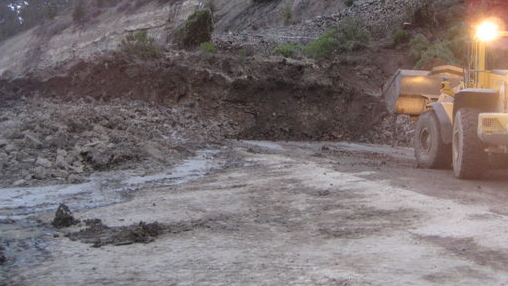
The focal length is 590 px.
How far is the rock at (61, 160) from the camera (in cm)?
1040.6
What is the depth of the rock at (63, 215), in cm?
659.4
